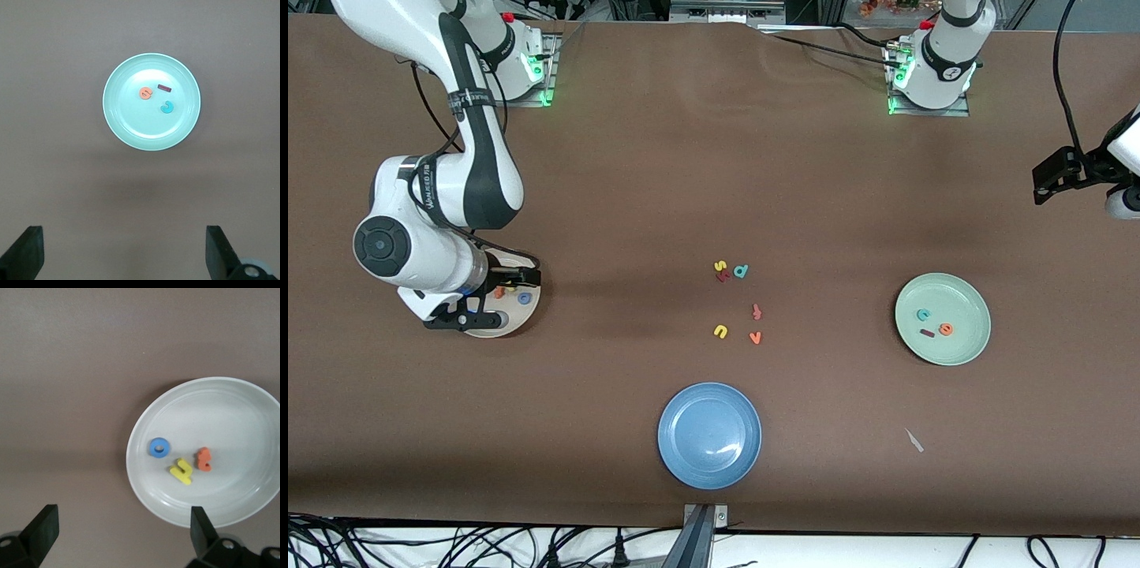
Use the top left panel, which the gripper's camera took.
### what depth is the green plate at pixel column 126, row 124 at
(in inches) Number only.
23

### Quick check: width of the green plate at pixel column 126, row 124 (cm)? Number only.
20

